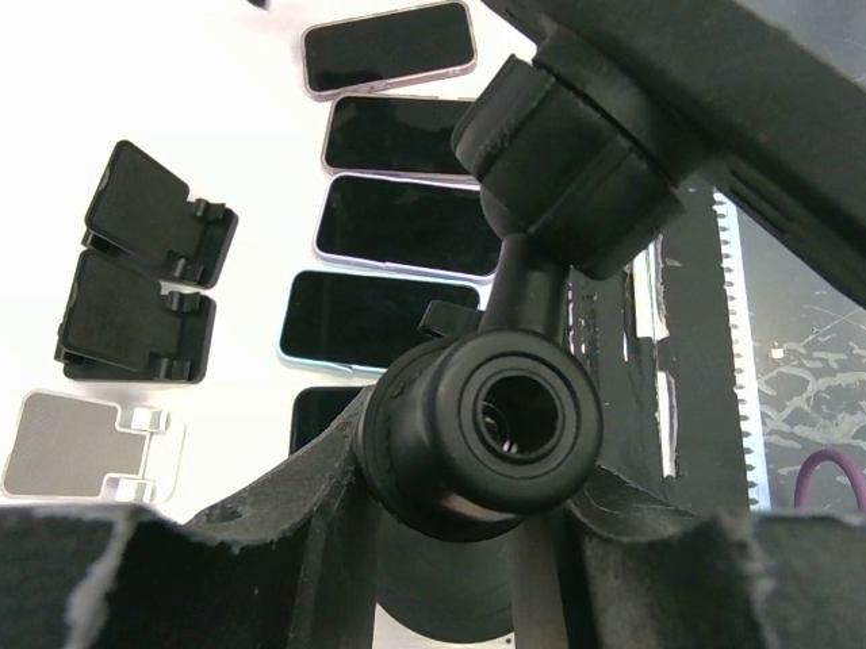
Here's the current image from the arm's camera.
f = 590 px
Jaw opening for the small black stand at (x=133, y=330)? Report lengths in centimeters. roughly 10.3 centimeters
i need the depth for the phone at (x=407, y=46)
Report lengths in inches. 19.9 inches from the camera.
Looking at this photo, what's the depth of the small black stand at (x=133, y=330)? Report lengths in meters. It's 0.402 meters away.
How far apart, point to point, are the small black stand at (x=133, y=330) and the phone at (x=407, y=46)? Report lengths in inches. I'd say 12.7 inches.
